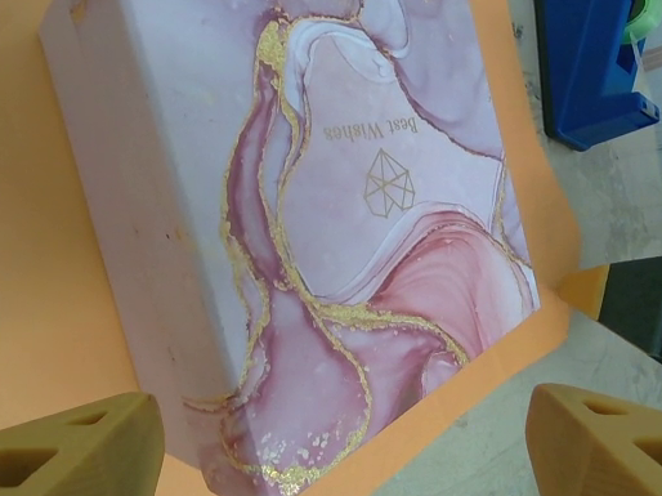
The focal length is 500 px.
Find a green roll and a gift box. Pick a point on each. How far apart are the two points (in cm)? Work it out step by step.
Green roll: at (648, 7), depth ~ 37.3 cm
Gift box: at (277, 99), depth ~ 13.6 cm
Gap across the image ~ 28.3 cm
Depth gap = 37.3 - 13.6 = 23.7 cm
Distance = sqrt(gap across the image**2 + depth gap**2) = sqrt(28.3**2 + 23.7**2) = 36.9 cm
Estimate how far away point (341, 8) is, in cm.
15.6
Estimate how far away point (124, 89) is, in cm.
12.2
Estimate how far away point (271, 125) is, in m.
0.133
